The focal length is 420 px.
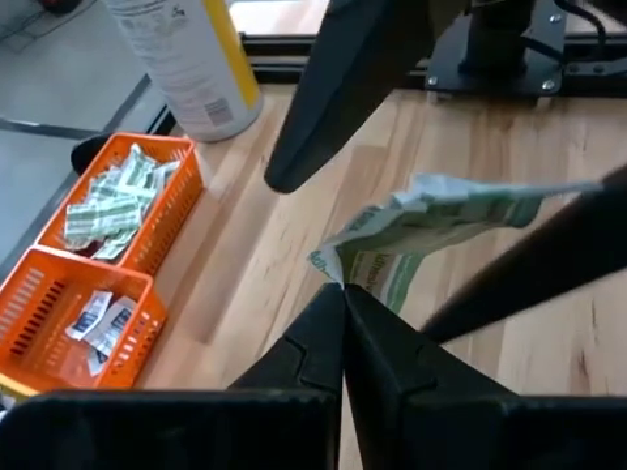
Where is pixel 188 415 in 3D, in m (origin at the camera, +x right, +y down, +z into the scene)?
(-0.010, 0.015, 0.034)

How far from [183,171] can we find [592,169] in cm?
37.6

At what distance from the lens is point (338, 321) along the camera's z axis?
8.4cm

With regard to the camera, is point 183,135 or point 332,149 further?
point 183,135

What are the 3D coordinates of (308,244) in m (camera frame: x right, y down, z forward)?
(-0.005, 0.009, 0.398)

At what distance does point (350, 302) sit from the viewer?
0.309 feet

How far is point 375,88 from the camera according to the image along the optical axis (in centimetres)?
9.6

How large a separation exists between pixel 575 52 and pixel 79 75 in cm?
263.6

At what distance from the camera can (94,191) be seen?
1.377 ft

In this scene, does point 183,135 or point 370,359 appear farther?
point 183,135

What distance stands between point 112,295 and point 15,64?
3061 millimetres

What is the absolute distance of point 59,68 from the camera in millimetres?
2481

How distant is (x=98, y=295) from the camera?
39.9 centimetres

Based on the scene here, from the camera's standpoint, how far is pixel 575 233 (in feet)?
0.24

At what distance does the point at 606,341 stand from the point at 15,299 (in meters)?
0.49

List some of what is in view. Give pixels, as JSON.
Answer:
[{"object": "crumpled white-and-green packet", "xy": [438, 223]}]

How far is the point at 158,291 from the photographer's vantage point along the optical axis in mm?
406

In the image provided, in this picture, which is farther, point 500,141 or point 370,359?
point 500,141
